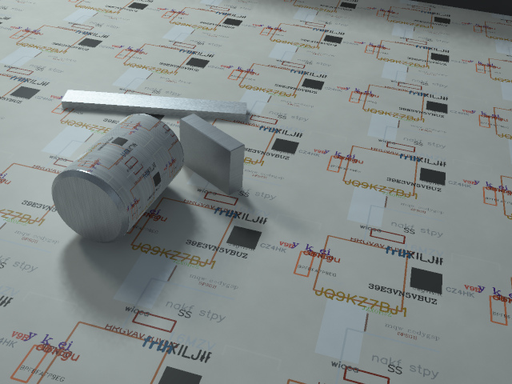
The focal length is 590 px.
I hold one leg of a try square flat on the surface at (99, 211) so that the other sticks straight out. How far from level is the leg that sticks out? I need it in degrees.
0

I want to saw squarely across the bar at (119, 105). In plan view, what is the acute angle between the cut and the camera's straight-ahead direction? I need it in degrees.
1

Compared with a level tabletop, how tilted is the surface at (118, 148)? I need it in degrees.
9

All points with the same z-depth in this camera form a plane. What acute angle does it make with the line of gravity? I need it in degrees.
37

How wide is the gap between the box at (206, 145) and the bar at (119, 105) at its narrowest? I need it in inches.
3.3

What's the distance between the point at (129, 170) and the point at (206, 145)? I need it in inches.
4.0

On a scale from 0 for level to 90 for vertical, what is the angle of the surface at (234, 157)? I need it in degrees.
90

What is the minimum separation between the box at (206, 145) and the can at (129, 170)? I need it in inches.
0.9

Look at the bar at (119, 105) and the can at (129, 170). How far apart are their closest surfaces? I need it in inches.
4.5

